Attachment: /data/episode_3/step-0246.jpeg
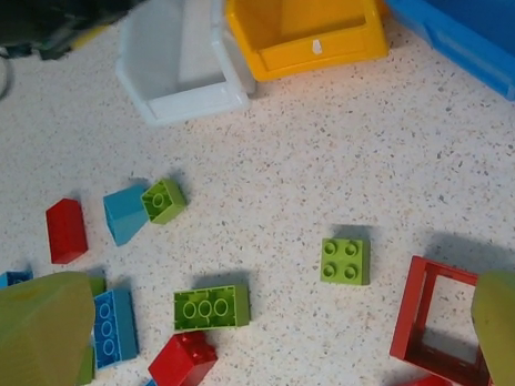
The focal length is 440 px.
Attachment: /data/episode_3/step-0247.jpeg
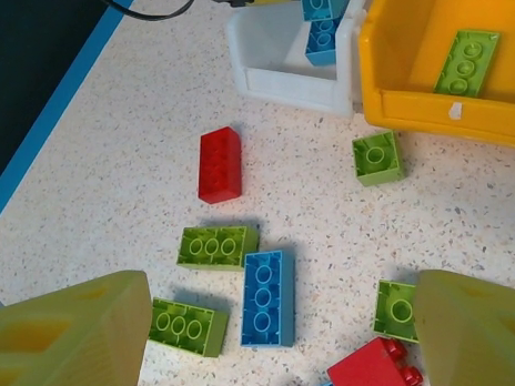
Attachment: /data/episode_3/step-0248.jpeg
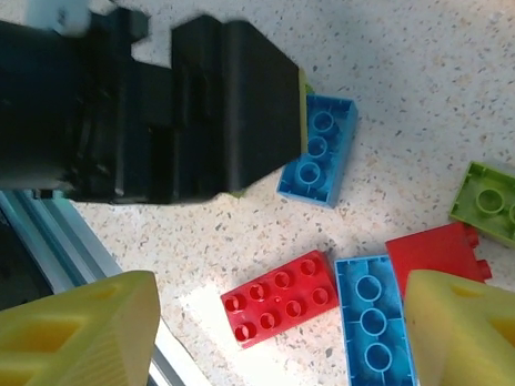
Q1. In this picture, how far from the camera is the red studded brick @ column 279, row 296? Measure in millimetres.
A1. 238 millimeters

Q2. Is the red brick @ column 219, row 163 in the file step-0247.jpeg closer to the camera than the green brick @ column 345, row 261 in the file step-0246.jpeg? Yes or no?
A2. No

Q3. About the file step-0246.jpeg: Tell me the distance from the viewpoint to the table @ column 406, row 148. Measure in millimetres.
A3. 334 millimeters

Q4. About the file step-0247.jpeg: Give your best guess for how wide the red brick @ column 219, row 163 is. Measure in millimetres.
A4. 38 millimeters

